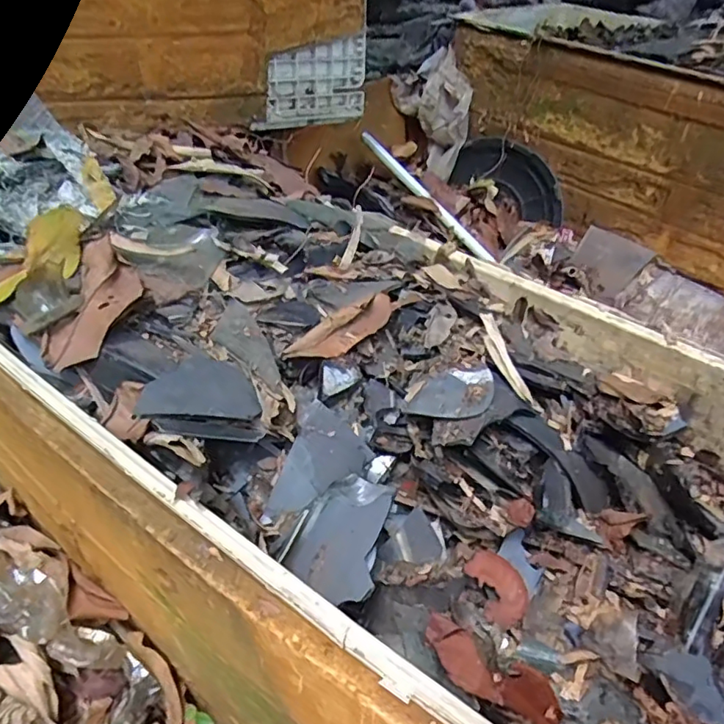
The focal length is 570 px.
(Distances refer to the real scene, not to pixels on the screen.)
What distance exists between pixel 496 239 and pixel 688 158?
42.5 centimetres

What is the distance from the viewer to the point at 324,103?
1.085m

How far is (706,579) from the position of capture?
0.557 m

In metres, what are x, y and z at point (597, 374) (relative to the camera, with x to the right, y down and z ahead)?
(0.283, 0.015, 0.684)

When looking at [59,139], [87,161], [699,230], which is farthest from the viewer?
[699,230]

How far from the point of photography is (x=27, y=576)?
20.22 inches

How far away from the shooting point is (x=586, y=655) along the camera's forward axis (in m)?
0.525

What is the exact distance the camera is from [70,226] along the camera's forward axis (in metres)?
0.657

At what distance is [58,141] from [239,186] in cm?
28.3

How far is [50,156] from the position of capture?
2.407 ft

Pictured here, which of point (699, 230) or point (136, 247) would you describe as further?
point (699, 230)

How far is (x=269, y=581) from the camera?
0.379m

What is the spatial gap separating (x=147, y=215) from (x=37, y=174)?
141mm

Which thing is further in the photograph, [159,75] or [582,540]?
[159,75]

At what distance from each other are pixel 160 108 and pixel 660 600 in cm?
97.4

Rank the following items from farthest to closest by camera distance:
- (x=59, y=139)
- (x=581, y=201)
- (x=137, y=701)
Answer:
(x=581, y=201), (x=59, y=139), (x=137, y=701)

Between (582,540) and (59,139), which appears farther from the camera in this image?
(59,139)

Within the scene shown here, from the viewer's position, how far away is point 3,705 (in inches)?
21.54

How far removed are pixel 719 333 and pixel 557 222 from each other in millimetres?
441

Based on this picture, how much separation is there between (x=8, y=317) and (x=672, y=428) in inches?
28.25

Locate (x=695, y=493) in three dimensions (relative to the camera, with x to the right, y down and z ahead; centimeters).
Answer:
(37.8, 14.9, 64.6)

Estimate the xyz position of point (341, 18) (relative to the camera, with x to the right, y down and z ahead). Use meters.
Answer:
(-0.036, -0.611, 1.014)

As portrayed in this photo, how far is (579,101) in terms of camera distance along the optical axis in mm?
1255
